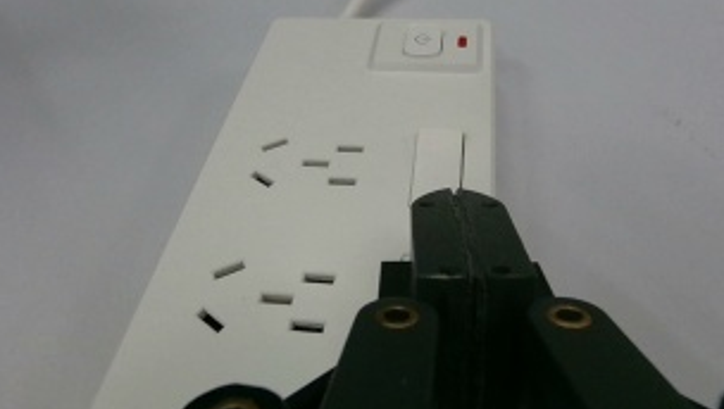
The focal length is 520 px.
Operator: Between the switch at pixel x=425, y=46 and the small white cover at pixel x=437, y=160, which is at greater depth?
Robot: The switch.
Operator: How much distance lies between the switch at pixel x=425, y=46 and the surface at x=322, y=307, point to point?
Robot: Somewhere around 10.1cm.
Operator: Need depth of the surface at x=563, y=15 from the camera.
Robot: The surface at x=563, y=15 sits about 22.4cm away.
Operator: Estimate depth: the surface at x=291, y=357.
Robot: The depth is 11.6cm.
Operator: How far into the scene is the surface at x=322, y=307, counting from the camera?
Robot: Its depth is about 12.2cm.
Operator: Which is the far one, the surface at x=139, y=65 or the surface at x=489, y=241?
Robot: The surface at x=139, y=65 sits farther back.
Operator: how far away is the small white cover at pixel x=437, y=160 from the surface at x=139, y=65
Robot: About 15.8cm.
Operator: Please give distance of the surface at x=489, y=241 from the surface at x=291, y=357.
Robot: That's roughly 5.7cm.
